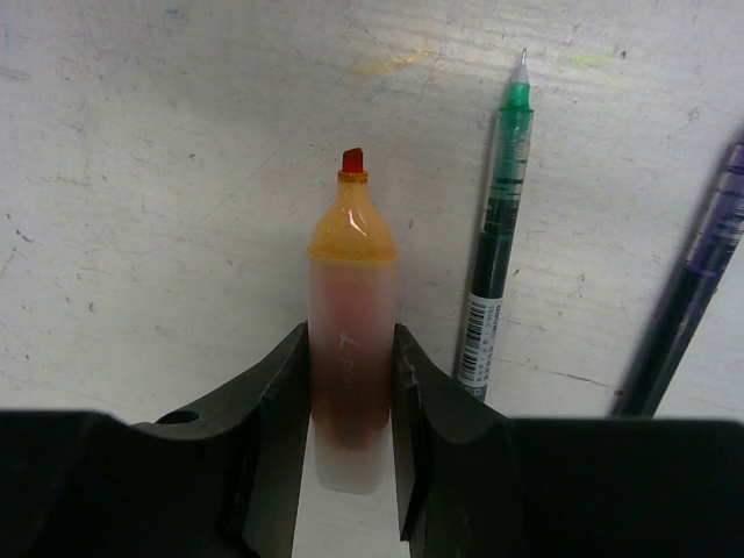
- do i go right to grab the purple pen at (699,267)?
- yes
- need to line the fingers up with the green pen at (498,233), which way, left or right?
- Right, no doubt.
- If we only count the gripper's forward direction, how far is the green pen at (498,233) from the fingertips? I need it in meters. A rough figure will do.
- Something like 0.01 meters.
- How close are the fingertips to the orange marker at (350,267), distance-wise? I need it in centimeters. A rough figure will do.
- It's 4 centimeters.
